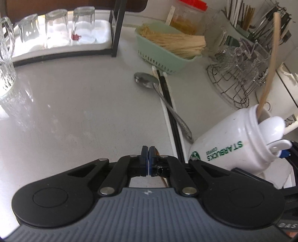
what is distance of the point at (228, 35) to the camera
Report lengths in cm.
32.9 cm

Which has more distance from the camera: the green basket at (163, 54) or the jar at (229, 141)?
the green basket

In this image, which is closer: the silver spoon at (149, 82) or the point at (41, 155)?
the point at (41, 155)

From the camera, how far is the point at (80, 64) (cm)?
24.2 cm

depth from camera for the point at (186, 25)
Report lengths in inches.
12.0 in

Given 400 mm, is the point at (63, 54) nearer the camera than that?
yep

